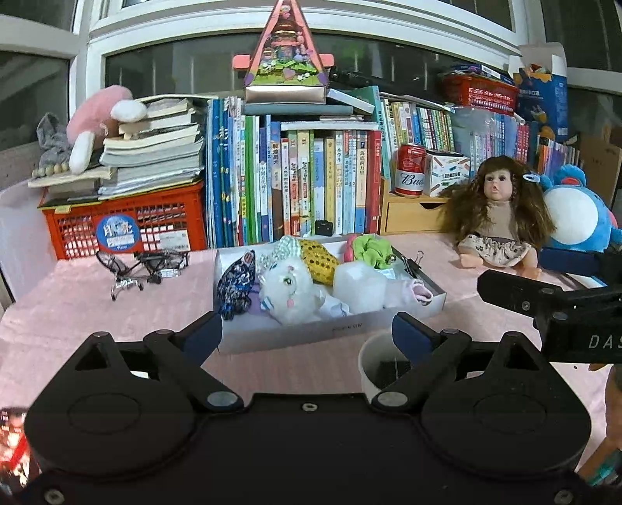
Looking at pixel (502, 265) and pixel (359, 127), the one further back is pixel (359, 127).
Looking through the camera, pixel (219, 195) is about 52.7 cm away.
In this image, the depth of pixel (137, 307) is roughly 37.0 cm.
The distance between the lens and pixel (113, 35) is 48.3 cm.
